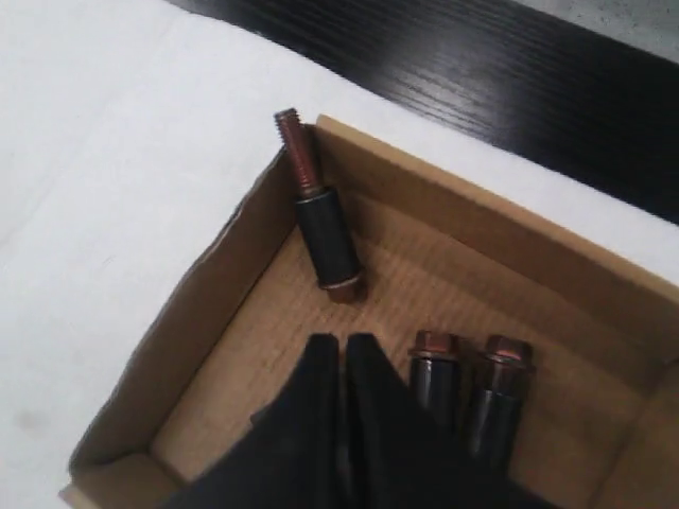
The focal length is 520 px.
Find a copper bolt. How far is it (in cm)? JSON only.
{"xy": [293, 133], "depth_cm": 20.0}
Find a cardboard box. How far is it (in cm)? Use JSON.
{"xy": [463, 262], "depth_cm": 21.8}
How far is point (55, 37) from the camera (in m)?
0.282
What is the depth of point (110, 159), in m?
0.255
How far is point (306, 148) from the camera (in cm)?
20.5
